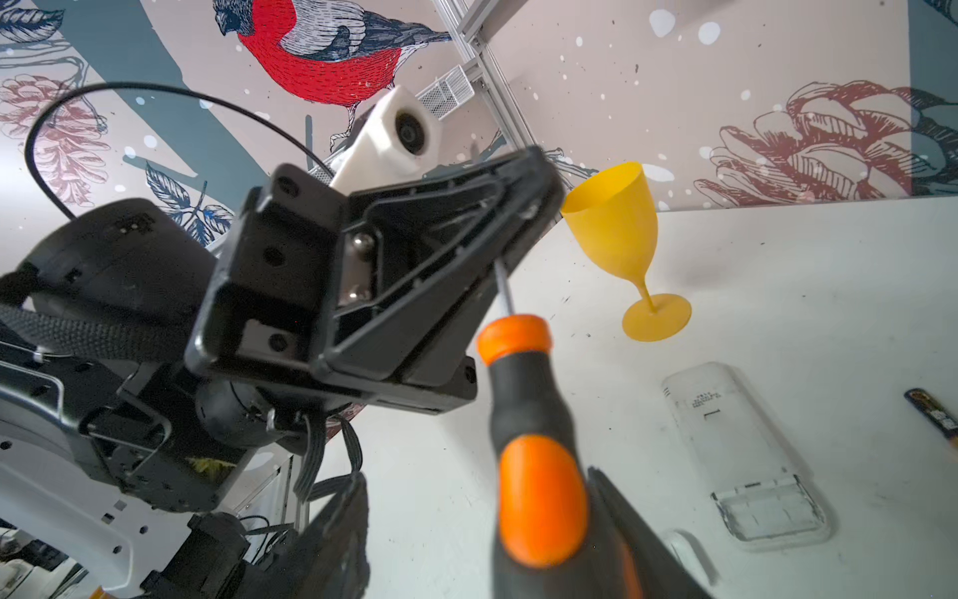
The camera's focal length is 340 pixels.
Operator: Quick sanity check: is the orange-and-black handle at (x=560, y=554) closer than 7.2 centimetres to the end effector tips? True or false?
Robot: true
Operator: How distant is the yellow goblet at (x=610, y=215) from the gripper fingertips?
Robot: Close to 275 millimetres.
